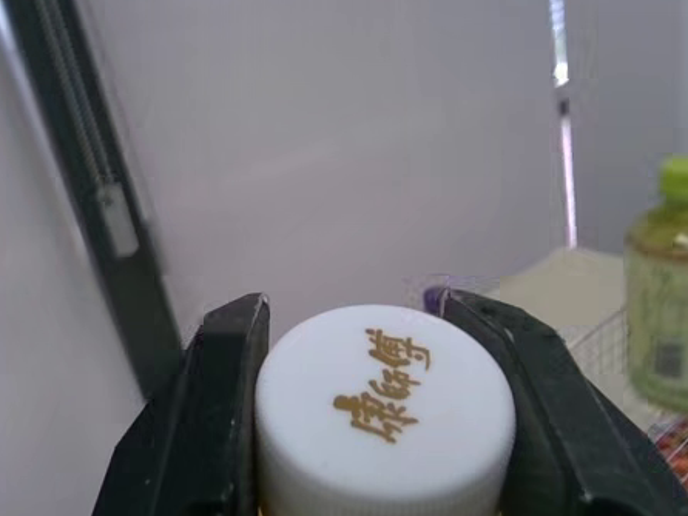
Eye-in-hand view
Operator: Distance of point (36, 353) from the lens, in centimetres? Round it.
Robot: 58 cm
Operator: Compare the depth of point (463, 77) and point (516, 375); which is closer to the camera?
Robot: point (516, 375)
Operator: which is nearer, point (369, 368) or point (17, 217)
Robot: point (369, 368)
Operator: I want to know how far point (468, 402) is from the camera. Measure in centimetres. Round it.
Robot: 7 cm
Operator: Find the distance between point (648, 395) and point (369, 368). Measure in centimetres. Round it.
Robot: 39 cm
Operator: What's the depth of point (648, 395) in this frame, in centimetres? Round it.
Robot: 41 cm
